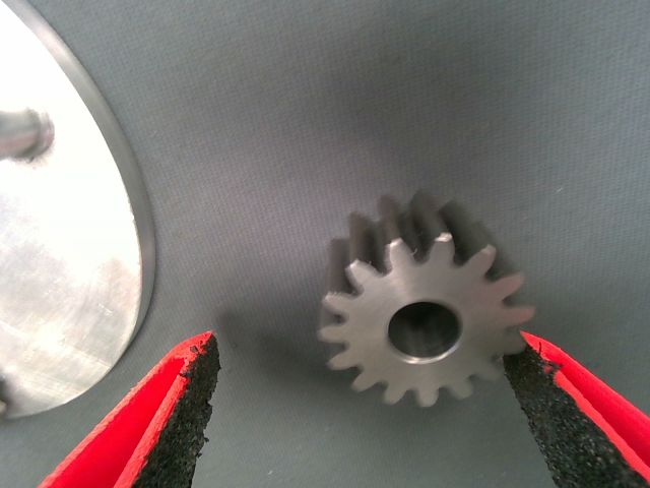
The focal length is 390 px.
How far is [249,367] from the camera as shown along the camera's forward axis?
0.115 meters

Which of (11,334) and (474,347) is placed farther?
(11,334)

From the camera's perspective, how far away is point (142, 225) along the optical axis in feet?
0.298

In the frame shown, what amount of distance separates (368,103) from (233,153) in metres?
0.031

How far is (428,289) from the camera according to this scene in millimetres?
74

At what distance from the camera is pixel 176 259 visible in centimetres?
9.9

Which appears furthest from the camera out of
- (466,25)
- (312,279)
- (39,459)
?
(39,459)

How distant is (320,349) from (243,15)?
0.272 feet

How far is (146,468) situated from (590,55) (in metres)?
0.108

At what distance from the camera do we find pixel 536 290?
9.9cm

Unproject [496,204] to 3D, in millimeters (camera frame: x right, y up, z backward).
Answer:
(39, 11, -90)

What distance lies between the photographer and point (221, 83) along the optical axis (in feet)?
0.264

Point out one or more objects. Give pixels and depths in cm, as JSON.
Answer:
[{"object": "disc", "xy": [61, 253], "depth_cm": 9.3}]

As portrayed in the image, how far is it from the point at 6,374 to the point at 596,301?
0.166 meters

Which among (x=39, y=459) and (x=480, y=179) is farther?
(x=39, y=459)

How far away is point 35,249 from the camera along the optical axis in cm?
9.4

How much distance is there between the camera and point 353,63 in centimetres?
7.8

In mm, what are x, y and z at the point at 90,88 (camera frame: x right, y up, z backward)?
(-49, 33, -79)
